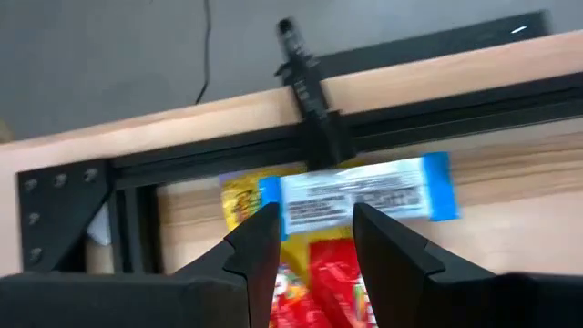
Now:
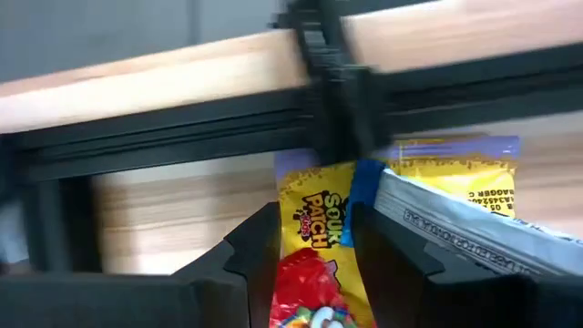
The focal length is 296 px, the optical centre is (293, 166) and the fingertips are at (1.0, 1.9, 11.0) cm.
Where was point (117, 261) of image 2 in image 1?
[172, 248]
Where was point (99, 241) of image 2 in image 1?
[160, 234]
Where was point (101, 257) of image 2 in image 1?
[161, 245]
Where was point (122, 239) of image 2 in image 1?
[177, 232]
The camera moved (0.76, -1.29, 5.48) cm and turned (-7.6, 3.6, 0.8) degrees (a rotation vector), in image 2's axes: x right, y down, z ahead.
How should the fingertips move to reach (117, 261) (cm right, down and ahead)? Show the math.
Match in image 1: (172, 248)
Lens distortion: small
Without the rotation = (172, 248) rotated by (7.6, -3.6, -0.8) degrees = (154, 210)
Disparity in y = 210 - 261 = -51 px
Pixels from centre = 210 - 166 = 44 px
Depth = (focal length * move down - pixels from centre * move ahead) / disparity = (296 * (-1.29) - 44 * 5.48) / (-51) = (-381.84 - 241.12) / (-51) = -622.96 / (-51) = 12.2 cm
Right of the camera = (x - centre x) * depth / focal length = (117 - 293) * 12.2 / 296 = -7.3 cm
Down from the camera = (y - centre y) * depth / focal length = (261 - 166) * 12.2 / 296 = 3.9 cm
From the fingertips = (right, down, depth) - fingertips = (-7.3, 3.9, 12.2) - (1.0, 1.9, 11.0) = (-8.3, 2.0, 1.2) cm
Is that point where the fingertips would close? no
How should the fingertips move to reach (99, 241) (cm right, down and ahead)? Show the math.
Match in image 1: (160, 234)
Lens distortion: small
Without the rotation = (160, 234) rotated by (7.6, -3.6, -0.8) degrees = (141, 197)
Disparity in y = 197 - 241 = -44 px
Pixels from centre = 197 - 166 = 31 px
Depth = (focal length * move down - pixels from centre * move ahead) / disparity = (296 * (-1.29) - 31 * 5.48) / (-44) = (-381.84 - 169.88) / (-44) = -551.72 / (-44) = 12.5 cm
Right of the camera = (x - centre x) * depth / focal length = (99 - 293) * 12.5 / 296 = -8.2 cm
Down from the camera = (y - centre y) * depth / focal length = (241 - 166) * 12.5 / 296 = 3.2 cm
From the fingertips = (right, down, depth) - fingertips = (-8.2, 3.2, 12.5) - (1.0, 1.9, 11.0) = (-9.2, 1.3, 1.5) cm
Is that point where the fingertips would close? no
